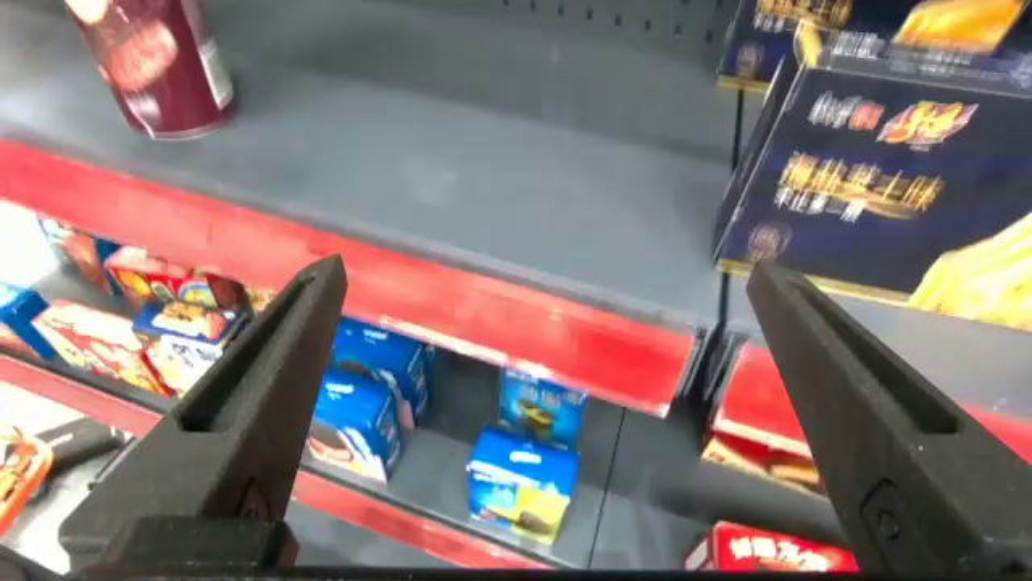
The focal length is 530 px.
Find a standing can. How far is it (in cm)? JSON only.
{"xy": [162, 65], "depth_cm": 29.0}
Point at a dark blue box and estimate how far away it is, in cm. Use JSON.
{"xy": [873, 178], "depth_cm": 21.1}
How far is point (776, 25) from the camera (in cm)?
35.9
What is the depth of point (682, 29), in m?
0.418
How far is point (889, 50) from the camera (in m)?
0.199
